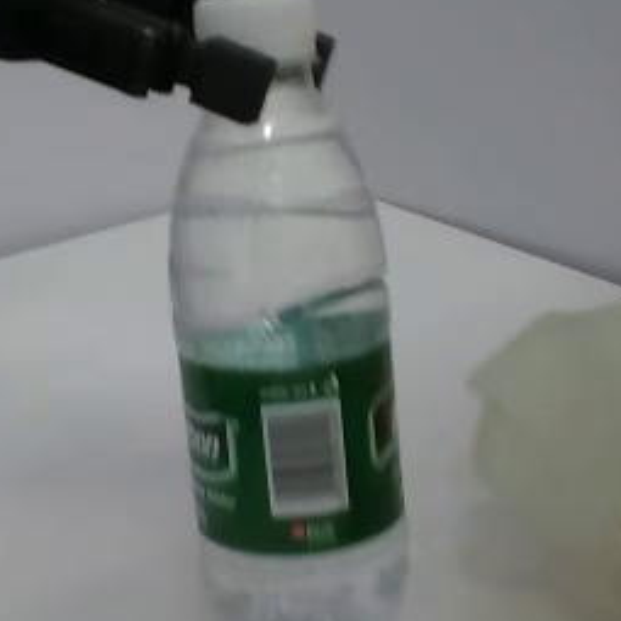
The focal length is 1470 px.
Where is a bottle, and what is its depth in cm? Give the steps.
Pixel: (278, 239)
Opposite edges: (178, 343), (387, 327)
Span in pixels = √((387 − 178)² + (343 − 327)²) = 210 px
Physical span ≈ 6.1 cm
Depth = focal length × physical span / span in pixels = 1470 × 6.1 / 210 = 42.7 cm
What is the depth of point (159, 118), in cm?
94.5
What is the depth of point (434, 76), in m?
0.821
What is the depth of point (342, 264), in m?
0.418
